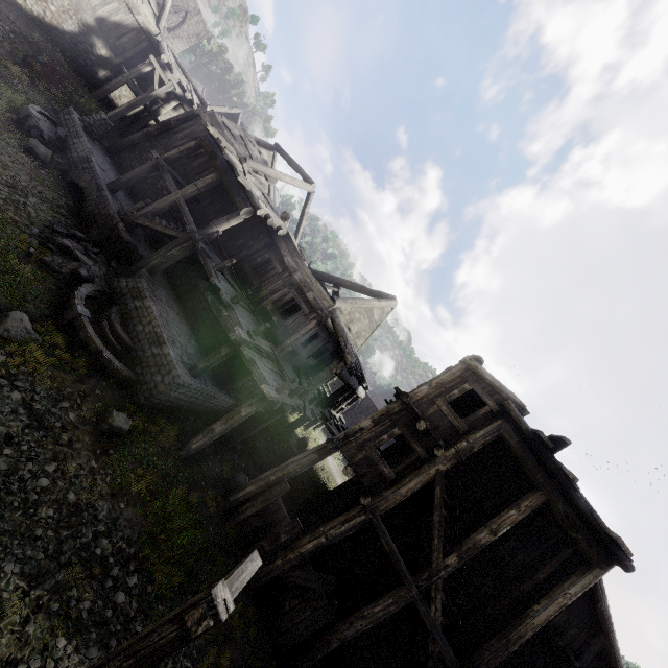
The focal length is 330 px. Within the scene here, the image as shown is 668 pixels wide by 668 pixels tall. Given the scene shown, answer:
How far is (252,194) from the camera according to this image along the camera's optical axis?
13078 mm

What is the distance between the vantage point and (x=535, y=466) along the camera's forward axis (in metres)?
10.2

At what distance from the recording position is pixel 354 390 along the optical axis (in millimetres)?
19719

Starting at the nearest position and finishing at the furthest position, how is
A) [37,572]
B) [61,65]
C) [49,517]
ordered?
1. [37,572]
2. [49,517]
3. [61,65]

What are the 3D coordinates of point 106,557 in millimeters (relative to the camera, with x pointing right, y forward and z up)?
(-4806, 7070, -4739)

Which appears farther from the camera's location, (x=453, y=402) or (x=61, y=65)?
(x=61, y=65)

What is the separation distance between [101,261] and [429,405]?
42.4ft

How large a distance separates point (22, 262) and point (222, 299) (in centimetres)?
558

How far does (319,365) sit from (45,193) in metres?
13.4

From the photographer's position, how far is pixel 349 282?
56.7ft

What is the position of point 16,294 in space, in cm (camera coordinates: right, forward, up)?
(-833, 875, 103)

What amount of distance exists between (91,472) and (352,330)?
41.2ft

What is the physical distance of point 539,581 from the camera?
11125mm

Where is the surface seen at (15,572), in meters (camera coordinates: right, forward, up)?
(-5.45, 5.71, -4.08)

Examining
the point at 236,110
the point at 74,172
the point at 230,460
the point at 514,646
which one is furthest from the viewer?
the point at 236,110

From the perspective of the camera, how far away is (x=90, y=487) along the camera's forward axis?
25.0 ft

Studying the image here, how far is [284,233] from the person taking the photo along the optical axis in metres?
15.2

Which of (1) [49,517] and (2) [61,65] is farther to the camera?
(2) [61,65]

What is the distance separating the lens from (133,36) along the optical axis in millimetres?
20438

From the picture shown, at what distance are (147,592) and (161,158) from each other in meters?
15.4

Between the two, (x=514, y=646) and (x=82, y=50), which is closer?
(x=514, y=646)

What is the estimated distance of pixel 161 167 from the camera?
1435cm

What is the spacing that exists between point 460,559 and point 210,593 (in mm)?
9051
